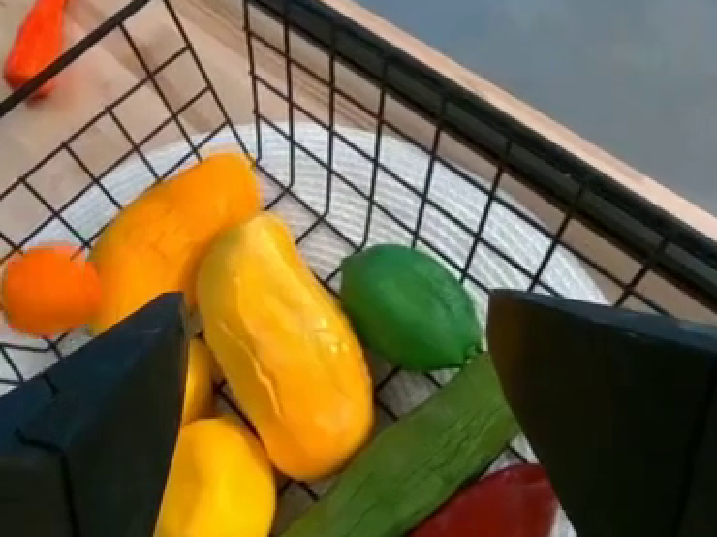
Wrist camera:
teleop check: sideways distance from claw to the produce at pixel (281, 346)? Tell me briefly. Looks like 1 centimetre to the left.
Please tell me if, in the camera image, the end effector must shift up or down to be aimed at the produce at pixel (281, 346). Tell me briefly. Direction: down.
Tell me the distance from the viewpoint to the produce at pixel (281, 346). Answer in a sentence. Its depth is about 26 centimetres.
